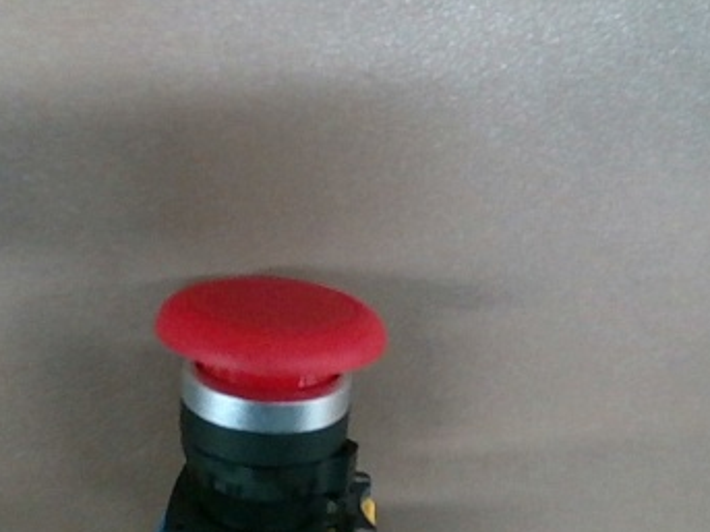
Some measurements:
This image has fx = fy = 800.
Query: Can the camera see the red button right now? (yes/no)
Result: Yes.
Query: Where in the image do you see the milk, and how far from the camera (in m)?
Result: Not in view.
